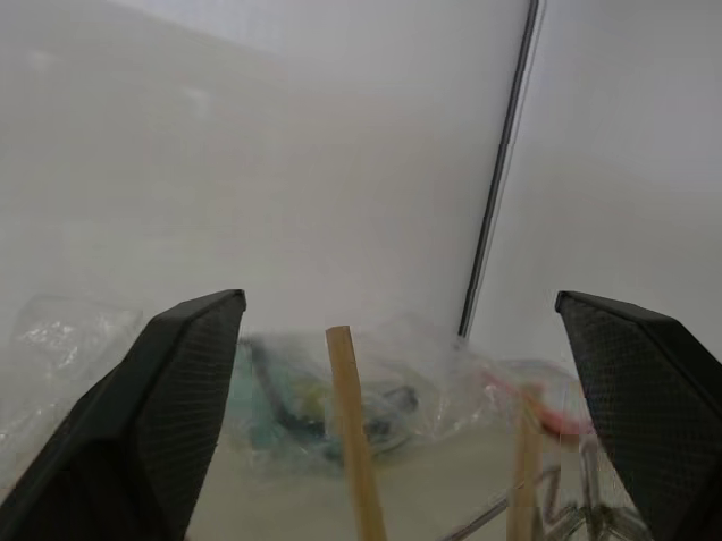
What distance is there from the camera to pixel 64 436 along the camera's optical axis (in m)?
0.058

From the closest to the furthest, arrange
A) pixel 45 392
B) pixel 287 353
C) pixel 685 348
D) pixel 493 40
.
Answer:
pixel 685 348, pixel 45 392, pixel 287 353, pixel 493 40

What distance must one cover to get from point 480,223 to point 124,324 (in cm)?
66.5

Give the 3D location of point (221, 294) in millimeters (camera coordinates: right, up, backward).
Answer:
(-31, -5, -99)

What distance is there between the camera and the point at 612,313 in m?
0.084

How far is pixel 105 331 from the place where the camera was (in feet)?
1.316

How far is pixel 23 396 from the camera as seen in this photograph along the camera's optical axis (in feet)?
1.125

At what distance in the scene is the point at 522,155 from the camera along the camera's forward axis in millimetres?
827

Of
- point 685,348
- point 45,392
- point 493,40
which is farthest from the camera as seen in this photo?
point 493,40

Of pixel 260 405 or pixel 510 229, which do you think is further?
pixel 510 229

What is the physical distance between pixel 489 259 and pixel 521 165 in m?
0.189

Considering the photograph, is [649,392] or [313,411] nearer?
[649,392]

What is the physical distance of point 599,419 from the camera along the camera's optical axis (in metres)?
0.089

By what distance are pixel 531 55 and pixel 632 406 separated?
87.1 cm

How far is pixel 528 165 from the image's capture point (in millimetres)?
821

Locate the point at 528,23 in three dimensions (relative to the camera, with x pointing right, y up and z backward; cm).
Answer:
(29.9, 44.4, -79.6)

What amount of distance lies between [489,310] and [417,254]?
220mm

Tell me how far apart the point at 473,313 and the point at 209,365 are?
89.0 centimetres

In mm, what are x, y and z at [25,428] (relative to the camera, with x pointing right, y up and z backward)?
(-257, -121, -339)

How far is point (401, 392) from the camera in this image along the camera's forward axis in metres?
0.488

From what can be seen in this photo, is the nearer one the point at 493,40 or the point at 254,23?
the point at 254,23

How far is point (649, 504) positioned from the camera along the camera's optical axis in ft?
0.242

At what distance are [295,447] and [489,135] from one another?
0.661 meters
